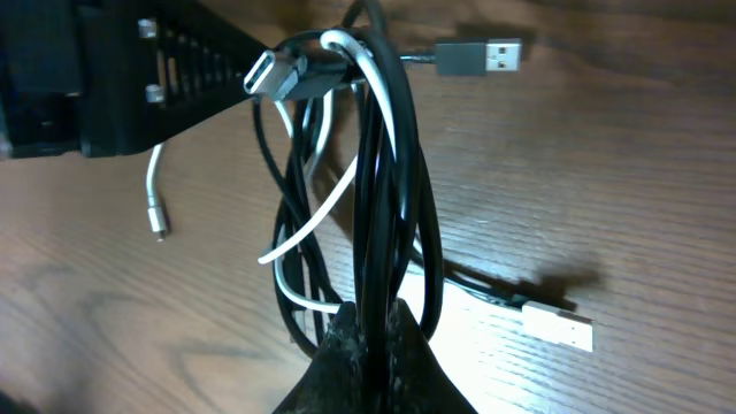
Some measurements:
**Question:** Camera-to-surface at column 602, row 270 range? In mm, please. Format: JSON
**Answer:** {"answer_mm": 156}

**Question:** What's the depth of the surface at column 711, row 293 in this frame? In mm, please. Format: JSON
**Answer:** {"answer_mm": 142}

**Question:** Depth to the surface at column 556, row 389, please. In mm, please. Format: JSON
**Answer:** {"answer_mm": 172}

**Question:** Camera-to-surface at column 67, row 228 range? In mm, please. Format: JSON
**Answer:** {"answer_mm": 322}

**Question:** How far is the surface at column 312, row 312 from me, looking through this camera? In mm, please. Format: JSON
**Answer:** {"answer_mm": 218}

